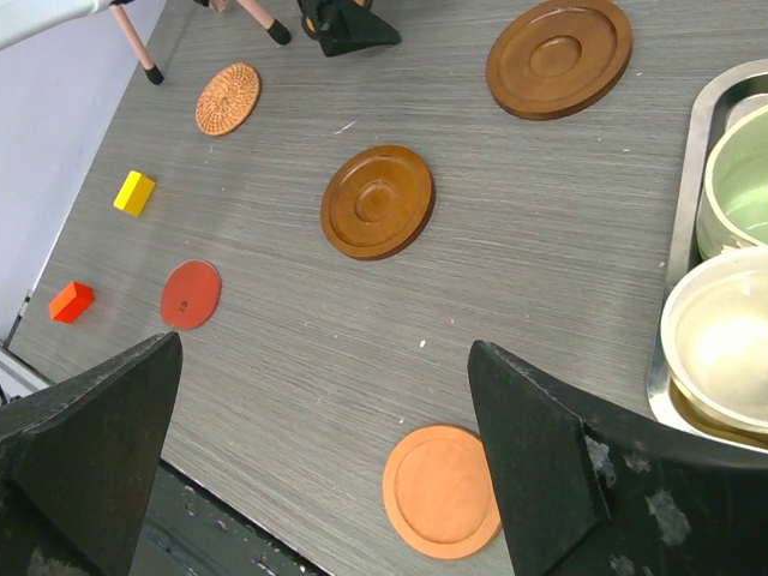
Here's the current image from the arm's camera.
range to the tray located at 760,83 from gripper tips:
375 mm
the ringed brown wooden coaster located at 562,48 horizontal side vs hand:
right
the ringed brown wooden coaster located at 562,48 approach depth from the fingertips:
338 mm
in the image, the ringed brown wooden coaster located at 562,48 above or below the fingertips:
above
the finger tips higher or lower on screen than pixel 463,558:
higher
